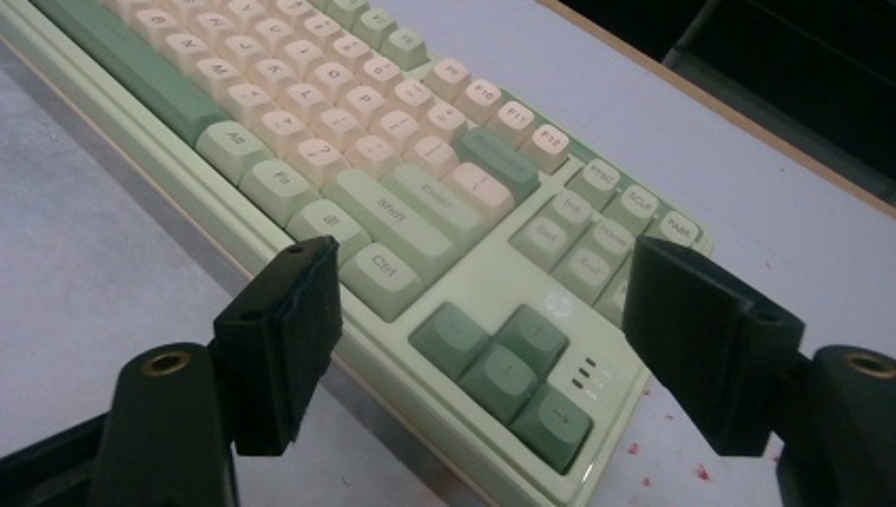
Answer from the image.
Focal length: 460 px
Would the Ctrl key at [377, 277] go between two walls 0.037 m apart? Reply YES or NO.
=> YES
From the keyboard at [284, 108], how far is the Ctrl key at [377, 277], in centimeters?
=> 8.7 cm
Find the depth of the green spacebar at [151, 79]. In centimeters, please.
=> 16.4 cm
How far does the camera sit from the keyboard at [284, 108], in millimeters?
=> 180 mm
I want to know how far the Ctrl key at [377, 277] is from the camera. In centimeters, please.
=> 13.9 cm
